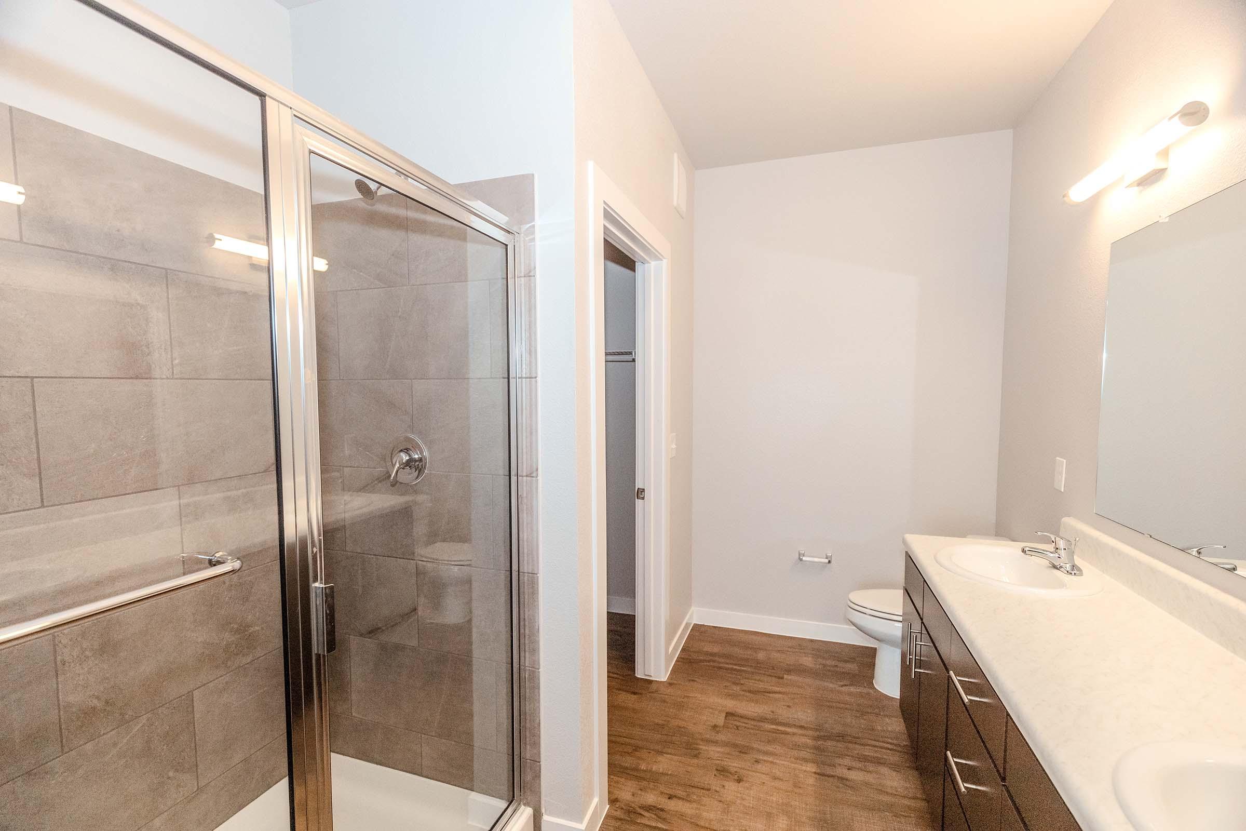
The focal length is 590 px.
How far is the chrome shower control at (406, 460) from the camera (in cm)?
137.4
